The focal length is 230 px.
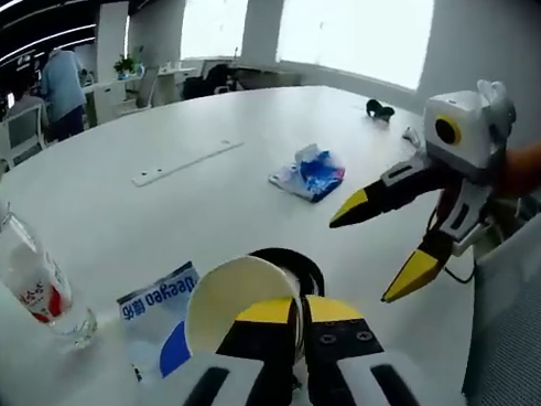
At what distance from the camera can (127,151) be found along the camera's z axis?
51.6 centimetres

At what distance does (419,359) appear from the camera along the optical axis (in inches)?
6.67

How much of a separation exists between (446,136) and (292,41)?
2923 millimetres

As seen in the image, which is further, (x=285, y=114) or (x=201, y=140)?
(x=285, y=114)

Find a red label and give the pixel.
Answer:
[54, 303]

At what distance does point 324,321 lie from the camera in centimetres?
8.2

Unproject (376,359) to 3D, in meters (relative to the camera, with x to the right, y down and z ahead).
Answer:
(0.030, 0.047, 0.053)

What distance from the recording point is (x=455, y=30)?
3.768ft

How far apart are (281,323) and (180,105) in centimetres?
103.4

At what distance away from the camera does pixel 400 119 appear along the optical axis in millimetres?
1099

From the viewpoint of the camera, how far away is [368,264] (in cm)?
28.5

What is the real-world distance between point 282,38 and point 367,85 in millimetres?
1247

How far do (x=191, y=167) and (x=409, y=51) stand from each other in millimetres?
2342

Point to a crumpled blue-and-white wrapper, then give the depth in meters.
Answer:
[309,172], 0.433 meters

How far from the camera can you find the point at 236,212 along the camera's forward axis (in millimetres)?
359

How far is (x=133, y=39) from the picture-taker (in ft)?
13.720

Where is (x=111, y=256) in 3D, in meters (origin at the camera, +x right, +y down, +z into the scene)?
(-0.218, 0.073, 0.259)

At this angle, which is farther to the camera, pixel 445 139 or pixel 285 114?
pixel 285 114

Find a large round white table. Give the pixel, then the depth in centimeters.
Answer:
(247, 126), 70.0 centimeters

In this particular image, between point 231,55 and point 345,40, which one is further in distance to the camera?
point 231,55
